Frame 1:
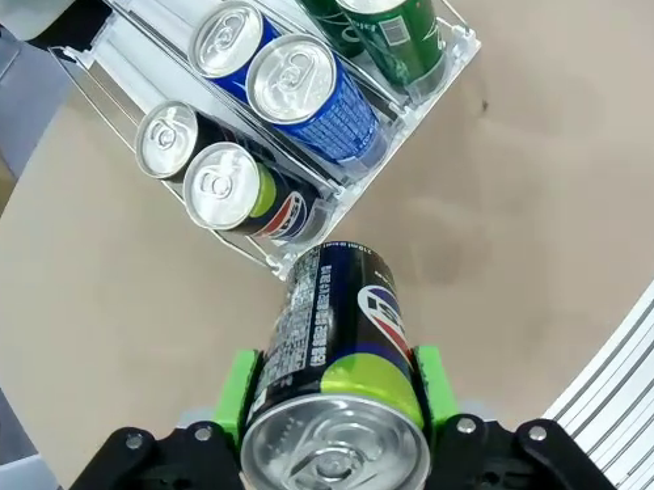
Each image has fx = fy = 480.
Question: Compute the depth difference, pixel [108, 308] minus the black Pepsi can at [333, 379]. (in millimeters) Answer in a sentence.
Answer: Pixel [108, 308] is farther by 344 mm.

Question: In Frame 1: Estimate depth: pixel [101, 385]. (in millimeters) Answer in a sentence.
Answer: Its depth is about 456 mm.

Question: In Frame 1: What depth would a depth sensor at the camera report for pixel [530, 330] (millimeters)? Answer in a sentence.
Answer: Its depth is about 324 mm.

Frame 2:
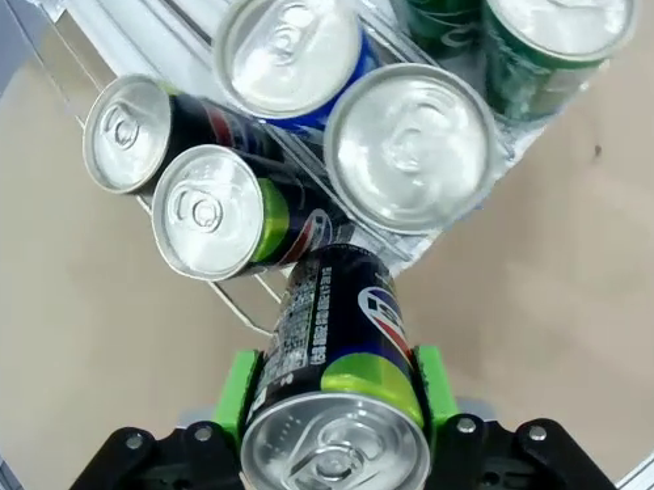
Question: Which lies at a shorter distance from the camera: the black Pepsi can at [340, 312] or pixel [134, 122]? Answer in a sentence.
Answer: The black Pepsi can at [340, 312] is nearer.

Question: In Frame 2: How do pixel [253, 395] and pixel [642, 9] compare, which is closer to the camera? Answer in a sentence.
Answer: Pixel [253, 395] is in front.

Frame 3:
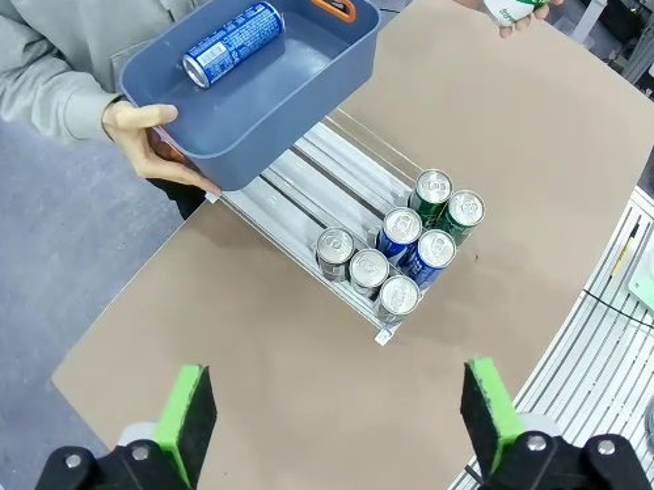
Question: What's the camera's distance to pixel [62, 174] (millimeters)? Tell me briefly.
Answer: Roughly 1775 mm from the viewpoint.

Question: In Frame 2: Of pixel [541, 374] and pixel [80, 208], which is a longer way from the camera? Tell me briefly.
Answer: Farther: pixel [80, 208]

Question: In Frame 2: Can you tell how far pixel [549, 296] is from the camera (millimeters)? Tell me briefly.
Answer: Roughly 262 mm.

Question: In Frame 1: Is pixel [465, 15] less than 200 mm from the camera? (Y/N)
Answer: N

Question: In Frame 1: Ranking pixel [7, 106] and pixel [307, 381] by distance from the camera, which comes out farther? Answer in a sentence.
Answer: Pixel [7, 106] is farther.

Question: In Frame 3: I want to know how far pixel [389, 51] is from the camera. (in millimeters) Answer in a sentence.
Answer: The camera is 861 mm from pixel [389, 51].

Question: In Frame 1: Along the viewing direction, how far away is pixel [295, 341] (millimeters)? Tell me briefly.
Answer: Around 131 mm.

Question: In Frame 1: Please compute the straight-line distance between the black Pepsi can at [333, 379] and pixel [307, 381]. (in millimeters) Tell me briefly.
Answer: About 6 mm.

